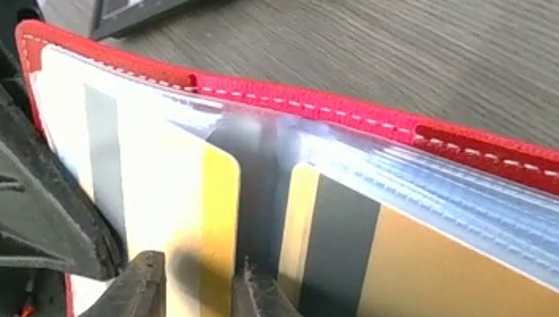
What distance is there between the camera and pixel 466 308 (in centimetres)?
10.8

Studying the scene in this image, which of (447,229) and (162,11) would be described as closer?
(447,229)

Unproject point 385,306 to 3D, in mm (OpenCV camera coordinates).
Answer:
(18, 25, 118)

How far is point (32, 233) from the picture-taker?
0.185 metres

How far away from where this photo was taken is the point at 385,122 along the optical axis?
11.5 centimetres

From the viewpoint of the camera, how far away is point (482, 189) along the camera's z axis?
10.5cm

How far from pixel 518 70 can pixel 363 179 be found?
0.145 meters

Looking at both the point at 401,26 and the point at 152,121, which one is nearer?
the point at 152,121

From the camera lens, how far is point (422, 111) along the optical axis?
266 millimetres

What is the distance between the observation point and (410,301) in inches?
4.51

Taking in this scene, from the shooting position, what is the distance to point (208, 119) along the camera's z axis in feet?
0.420

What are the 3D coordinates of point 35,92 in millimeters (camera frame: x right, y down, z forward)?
(-60, -16, 164)

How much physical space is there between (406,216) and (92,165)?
0.080 meters

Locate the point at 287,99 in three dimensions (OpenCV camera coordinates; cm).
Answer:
(0.1, -1.0, 12.4)

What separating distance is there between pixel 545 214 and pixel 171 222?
75 mm

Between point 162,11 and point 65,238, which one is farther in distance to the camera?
point 162,11

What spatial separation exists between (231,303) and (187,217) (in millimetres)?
20

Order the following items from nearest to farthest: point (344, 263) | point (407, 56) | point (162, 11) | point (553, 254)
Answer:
point (553, 254) < point (344, 263) < point (407, 56) < point (162, 11)

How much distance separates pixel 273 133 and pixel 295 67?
208mm

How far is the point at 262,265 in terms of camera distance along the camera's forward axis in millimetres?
134

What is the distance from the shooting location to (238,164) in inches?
4.97

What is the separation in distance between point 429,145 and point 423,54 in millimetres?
168

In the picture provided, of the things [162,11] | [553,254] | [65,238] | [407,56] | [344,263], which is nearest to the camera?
[553,254]
